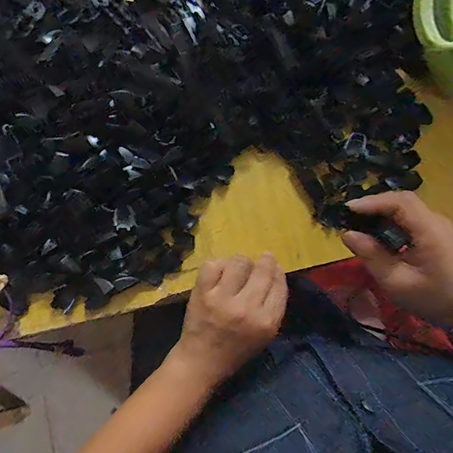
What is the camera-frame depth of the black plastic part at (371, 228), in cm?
27.8
